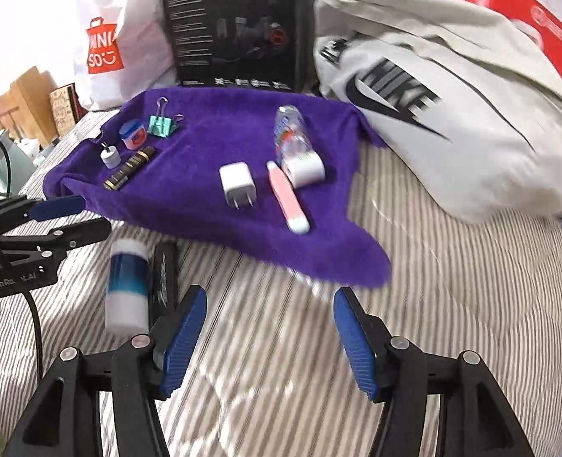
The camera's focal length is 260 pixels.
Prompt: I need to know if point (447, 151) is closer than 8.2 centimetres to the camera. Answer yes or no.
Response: No.

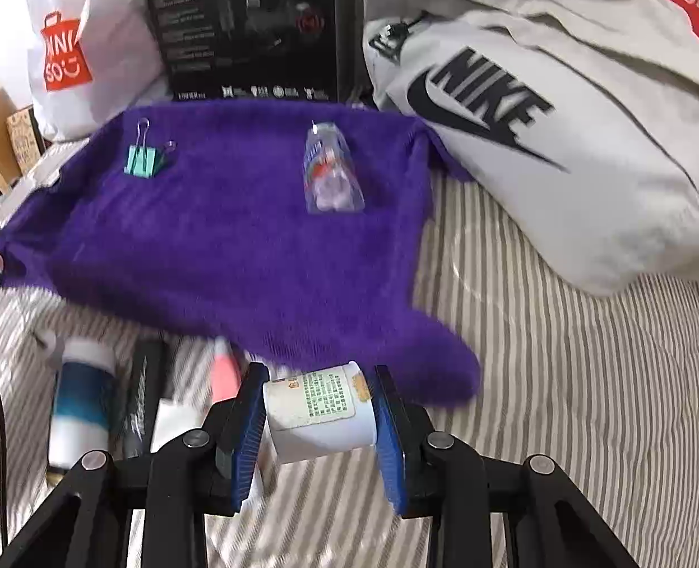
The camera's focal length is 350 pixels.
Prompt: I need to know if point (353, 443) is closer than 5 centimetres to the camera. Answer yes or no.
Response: No.

